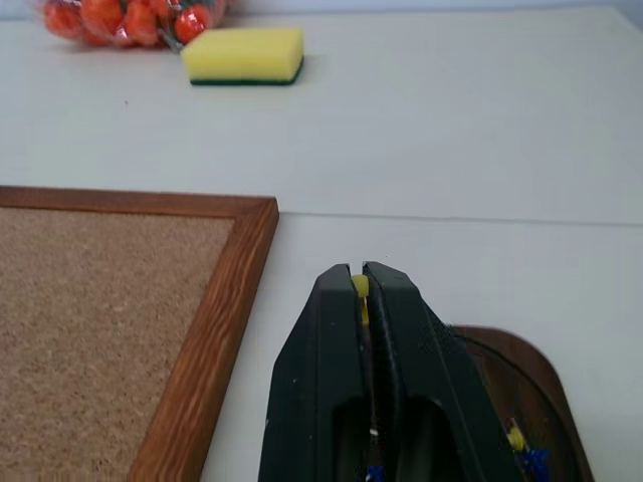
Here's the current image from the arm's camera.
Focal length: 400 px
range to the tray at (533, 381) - 5.6 inches
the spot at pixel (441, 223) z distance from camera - 8.7 inches
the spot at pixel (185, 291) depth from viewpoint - 7.1 inches
